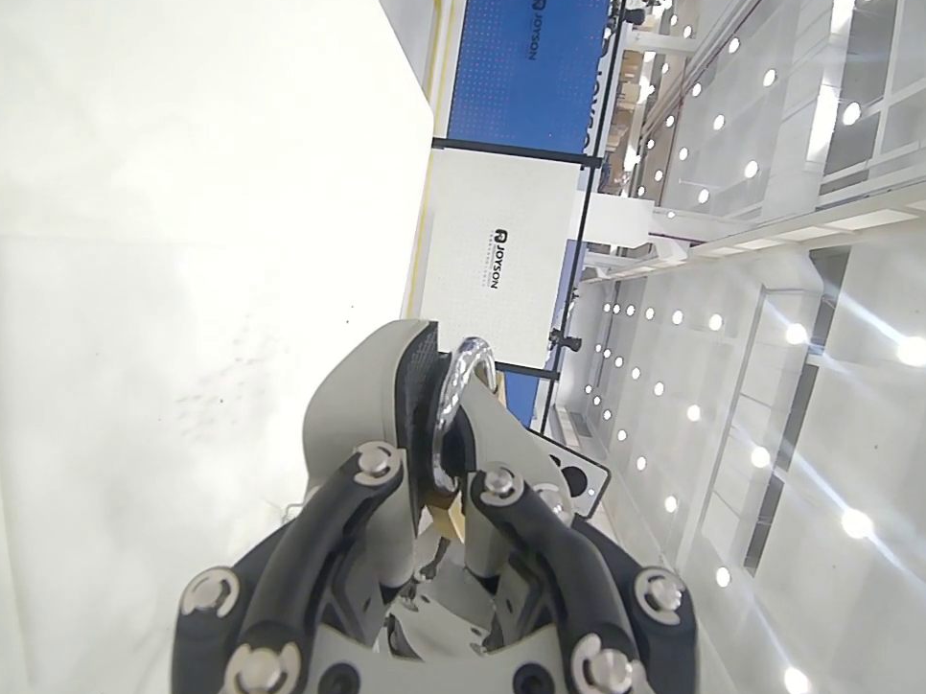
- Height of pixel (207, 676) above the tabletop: 14.0 cm.
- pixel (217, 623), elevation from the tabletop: 13.7 cm.
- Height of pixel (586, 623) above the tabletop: 19.1 cm.
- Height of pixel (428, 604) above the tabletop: 16.1 cm.
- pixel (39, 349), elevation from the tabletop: 0.0 cm.
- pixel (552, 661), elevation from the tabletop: 18.7 cm.
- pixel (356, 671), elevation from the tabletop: 16.1 cm.
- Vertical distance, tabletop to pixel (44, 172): 0.0 cm.
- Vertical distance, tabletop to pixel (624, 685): 19.6 cm.
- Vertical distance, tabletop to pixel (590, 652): 19.2 cm.
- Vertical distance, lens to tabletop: 17.2 cm.
